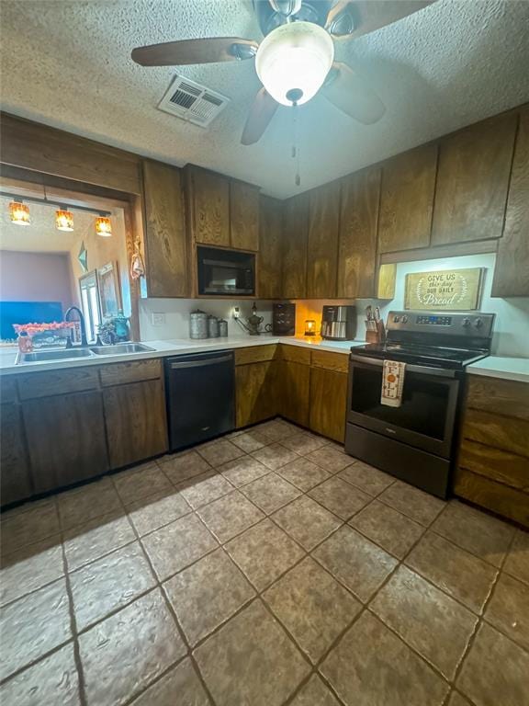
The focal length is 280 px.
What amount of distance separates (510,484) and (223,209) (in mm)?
2956

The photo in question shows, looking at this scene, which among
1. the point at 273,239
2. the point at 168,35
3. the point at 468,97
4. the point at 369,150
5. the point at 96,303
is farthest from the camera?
the point at 96,303

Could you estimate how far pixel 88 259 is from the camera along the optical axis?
4191mm

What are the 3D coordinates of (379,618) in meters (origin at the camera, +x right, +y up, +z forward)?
(0.48, -1.10, 1.17)

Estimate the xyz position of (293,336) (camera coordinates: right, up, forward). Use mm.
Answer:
(321, 178, 3113)

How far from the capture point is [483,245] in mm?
1894

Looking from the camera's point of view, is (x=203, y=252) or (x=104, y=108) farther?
(x=203, y=252)

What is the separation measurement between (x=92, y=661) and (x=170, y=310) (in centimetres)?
238

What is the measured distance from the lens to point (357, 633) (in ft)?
3.65

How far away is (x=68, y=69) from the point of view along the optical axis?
1.38m

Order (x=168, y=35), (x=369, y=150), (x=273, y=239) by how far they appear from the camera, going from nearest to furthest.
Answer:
1. (x=168, y=35)
2. (x=369, y=150)
3. (x=273, y=239)

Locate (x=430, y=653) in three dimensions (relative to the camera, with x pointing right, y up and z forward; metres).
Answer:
(0.62, -1.12, 1.05)

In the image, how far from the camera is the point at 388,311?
2.60 meters

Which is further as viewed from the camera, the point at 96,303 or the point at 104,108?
the point at 96,303

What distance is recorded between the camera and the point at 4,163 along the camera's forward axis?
71.4 inches

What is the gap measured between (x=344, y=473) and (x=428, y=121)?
8.07 ft

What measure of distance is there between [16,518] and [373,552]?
2.08 metres

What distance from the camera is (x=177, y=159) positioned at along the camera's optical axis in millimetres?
2291

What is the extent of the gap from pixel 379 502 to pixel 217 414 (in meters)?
1.48

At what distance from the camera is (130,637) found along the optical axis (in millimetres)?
1103

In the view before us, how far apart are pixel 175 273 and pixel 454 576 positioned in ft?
8.94

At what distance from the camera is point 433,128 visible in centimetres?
186

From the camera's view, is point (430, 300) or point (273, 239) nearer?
point (430, 300)
